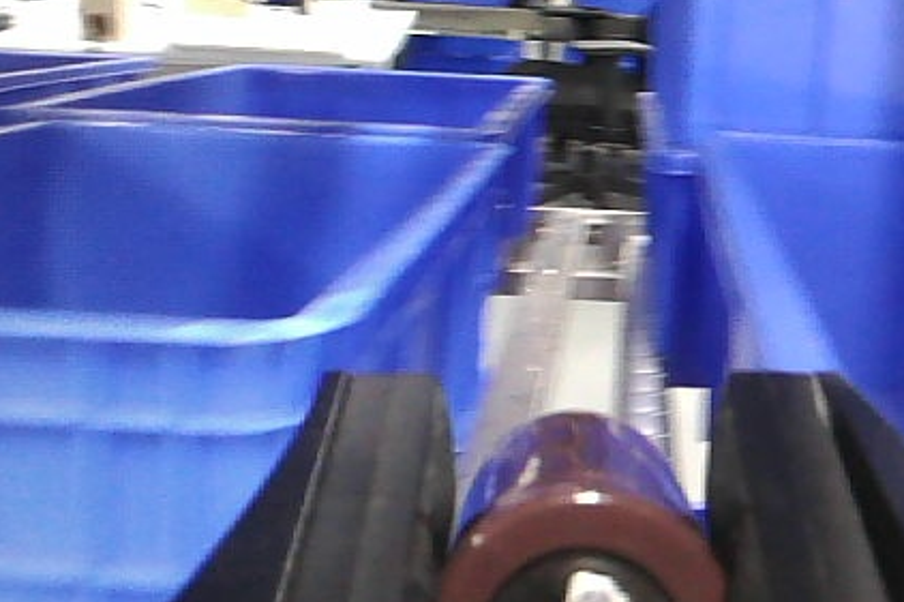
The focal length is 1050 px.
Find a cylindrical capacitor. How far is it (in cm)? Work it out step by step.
Location: (585, 549)
Endpoints: (450, 560), (714, 560)
Apparent size = 714 − 450 = 264 px
True size ≈ 2.5 cm
Depth = focal length × true size ÷ apparent size = 1050 × 2.5 ÷ 264 = 9.9 cm
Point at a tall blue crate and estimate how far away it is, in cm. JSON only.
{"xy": [900, 24], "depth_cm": 70.2}
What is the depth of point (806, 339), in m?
0.317
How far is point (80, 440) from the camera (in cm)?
31.3
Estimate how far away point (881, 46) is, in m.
0.706
